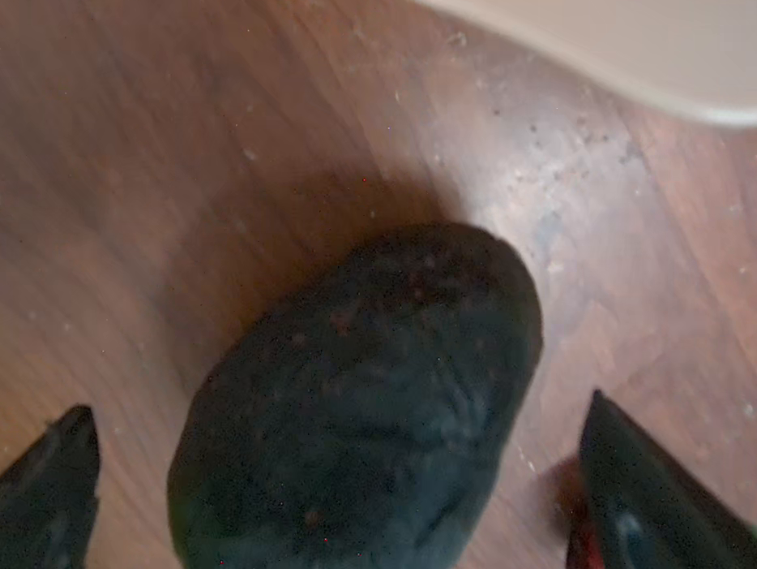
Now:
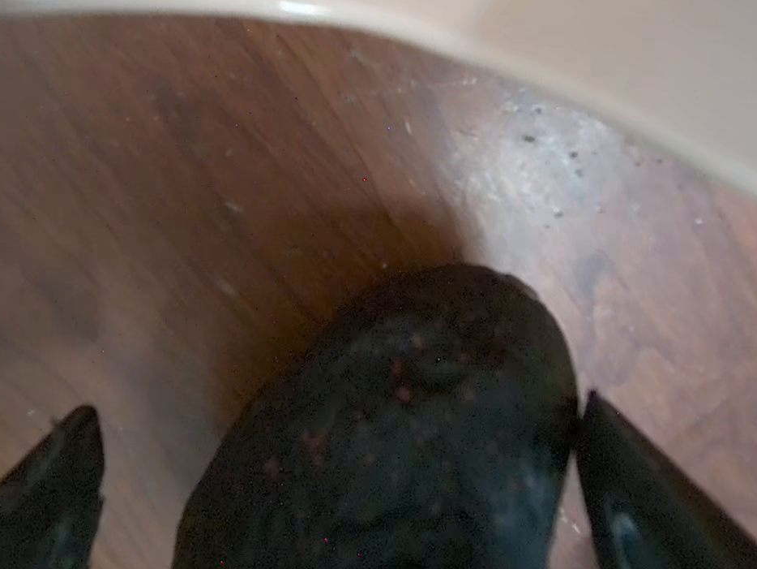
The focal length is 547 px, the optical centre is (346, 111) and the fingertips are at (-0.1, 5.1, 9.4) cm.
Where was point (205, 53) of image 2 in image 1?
[234, 23]
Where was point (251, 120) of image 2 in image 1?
[269, 82]
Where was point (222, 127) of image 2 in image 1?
[245, 86]
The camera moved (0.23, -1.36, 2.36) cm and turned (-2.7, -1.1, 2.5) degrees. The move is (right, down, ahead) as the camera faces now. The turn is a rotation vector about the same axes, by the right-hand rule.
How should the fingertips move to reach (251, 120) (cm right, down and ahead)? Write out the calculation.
Match in image 1: (269, 82)
Lens distortion: small
With the camera's turn undone = (269, 82) rotated by (2.7, 1.1, -2.5) degrees = (278, 59)
Disparity in y = 59 - 120 = -61 px
Pixels from centre = 59 - 111 = -52 px
Depth = (focal length * move down - pixels from centre * move ahead) / disparity = (547 * (-1.36) - (-52) * 2.36) / (-61) = (-743.92 - (-122.72)) / (-61) = -621.2 / (-61) = 10.2 cm
Right of the camera = (x - centre x) * depth / focal length = (251 - 346) * 10.2 / 547 = -1.8 cm
Down from the camera = (y - centre y) * depth / focal length = (120 - 111) * 10.2 / 547 = 0.2 cm
Offset = (right, down, depth) - fingertips = (-1.8, 0.2, 10.2) - (-0.1, 5.1, 9.4) = (-1.7, -4.9, 0.8) cm
If I closed now, would that point be between the fingertips? no
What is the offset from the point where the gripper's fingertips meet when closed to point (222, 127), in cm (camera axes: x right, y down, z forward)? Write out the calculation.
Match in image 1: (245, 86)
Lens distortion: small
With the camera's turn undone = (245, 86) rotated by (2.7, 1.1, -2.5) degrees = (254, 64)
Disparity in y = 64 - 127 = -63 px
Pixels from centre = 64 - 111 = -47 px
Depth = (focal length * move down - pixels from centre * move ahead) / disparity = (547 * (-1.36) - (-47) * 2.36) / (-63) = (-743.92 - (-110.92)) / (-63) = -633 / (-63) = 10.0 cm
Right of the camera = (x - centre x) * depth / focal length = (222 - 346) * 10.0 / 547 = -2.3 cm
Down from the camera = (y - centre y) * depth / focal length = (127 - 111) * 10.0 / 547 = 0.3 cm
Offset = (right, down, depth) - fingertips = (-2.3, 0.3, 10.0) - (-0.1, 5.1, 9.4) = (-2.2, -4.8, 0.6) cm
If I closed now, would that point be between the fingertips? no
